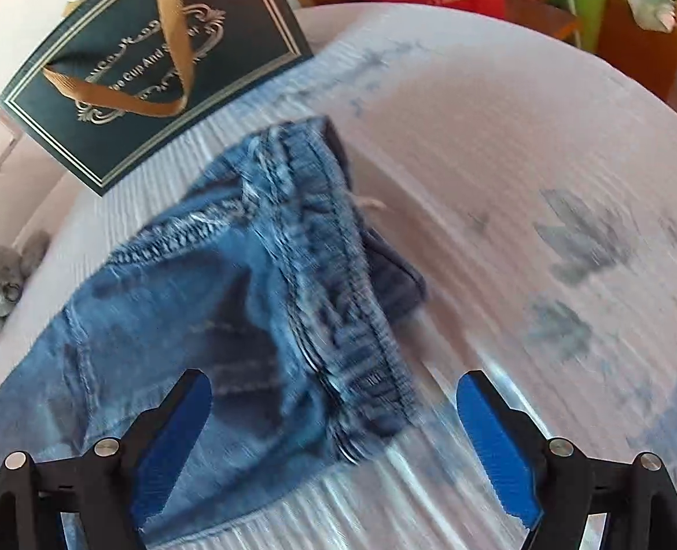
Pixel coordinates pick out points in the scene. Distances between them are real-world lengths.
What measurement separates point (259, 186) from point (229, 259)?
44 millimetres

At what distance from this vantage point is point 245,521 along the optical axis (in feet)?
0.521

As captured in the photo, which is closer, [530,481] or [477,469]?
[530,481]

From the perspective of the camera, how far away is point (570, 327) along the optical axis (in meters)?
0.149

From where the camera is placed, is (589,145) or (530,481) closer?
(530,481)

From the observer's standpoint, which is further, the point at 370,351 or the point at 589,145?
the point at 589,145

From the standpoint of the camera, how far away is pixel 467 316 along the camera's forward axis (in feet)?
0.559

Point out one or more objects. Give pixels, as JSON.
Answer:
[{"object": "jeans", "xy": [230, 301]}]

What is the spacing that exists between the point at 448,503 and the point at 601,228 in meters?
0.165

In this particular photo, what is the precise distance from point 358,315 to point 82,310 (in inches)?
8.46

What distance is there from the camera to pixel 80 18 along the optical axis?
18.9cm

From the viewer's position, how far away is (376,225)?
0.211m

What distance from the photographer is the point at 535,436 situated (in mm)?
75

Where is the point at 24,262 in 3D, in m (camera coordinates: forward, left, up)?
(0.345, 0.420, 0.017)

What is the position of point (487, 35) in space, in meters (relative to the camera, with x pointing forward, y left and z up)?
(0.266, -0.144, 0.229)

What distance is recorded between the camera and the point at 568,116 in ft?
0.654

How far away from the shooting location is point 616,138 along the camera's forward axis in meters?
0.179

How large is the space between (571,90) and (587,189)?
0.102m
